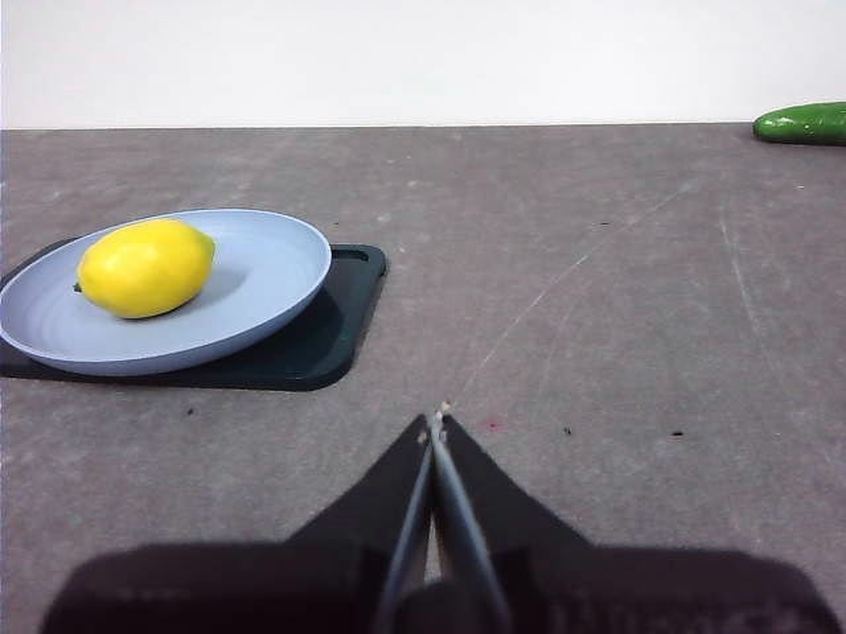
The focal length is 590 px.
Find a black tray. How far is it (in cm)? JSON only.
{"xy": [309, 353], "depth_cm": 35.1}
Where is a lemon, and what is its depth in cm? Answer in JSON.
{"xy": [146, 267], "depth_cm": 35.0}
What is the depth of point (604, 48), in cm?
69.5
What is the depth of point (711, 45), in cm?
67.9
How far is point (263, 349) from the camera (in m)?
0.355
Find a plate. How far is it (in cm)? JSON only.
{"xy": [271, 263], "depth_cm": 42.7}
